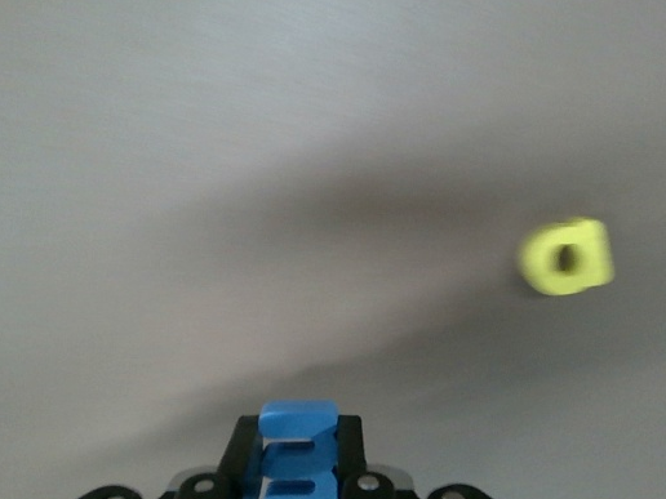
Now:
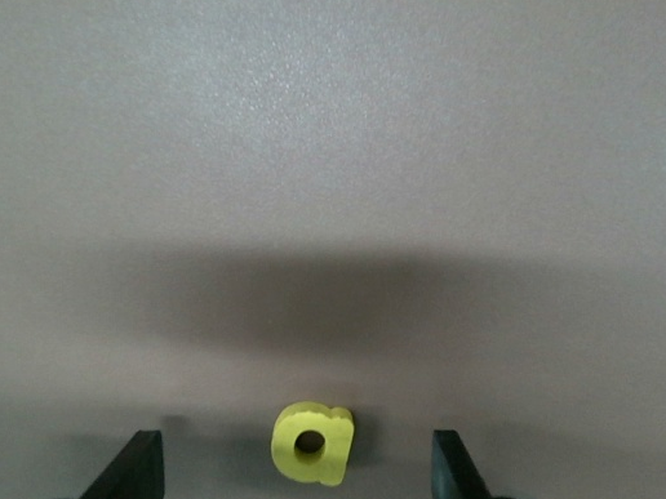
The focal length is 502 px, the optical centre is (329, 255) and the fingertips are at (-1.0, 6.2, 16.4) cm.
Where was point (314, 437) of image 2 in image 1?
[566, 249]
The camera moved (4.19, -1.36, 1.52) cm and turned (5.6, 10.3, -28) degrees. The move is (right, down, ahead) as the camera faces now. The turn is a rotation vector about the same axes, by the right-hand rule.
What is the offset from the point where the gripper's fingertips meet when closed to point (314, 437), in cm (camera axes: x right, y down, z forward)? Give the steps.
Match in image 1: (566, 249)
Lens distortion: small
Corrected for the turn = (566, 249) rotated by (-5.6, -10.3, 28) degrees = (434, 381)
Disparity in x = 434 − 314 = 120 px
Pixels from centre = 434 − 329 = 105 px
Depth = (focal length × move right − pixels from centre × move ahead) / disparity = (502 × 4.19 − 105 × 1.52) / 120 = (2103.38 − 159.6) / 120 = 1943.78 / 120 = 16.2 cm
Right of the camera = (x − centre x) × depth / focal length = (314 − 329) × 16.2 / 502 = -0.5 cm
Down from the camera = (y − centre y) × depth / focal length = (437 − 255) × 16.2 / 502 = 5.9 cm
Offset = (right, down, depth) − fingertips = (-0.5, 5.9, 16.2) − (-1.0, 6.2, 16.4) = (0.5, -0.3, -0.2) cm
Would the fingertips close on that exact spot? yes
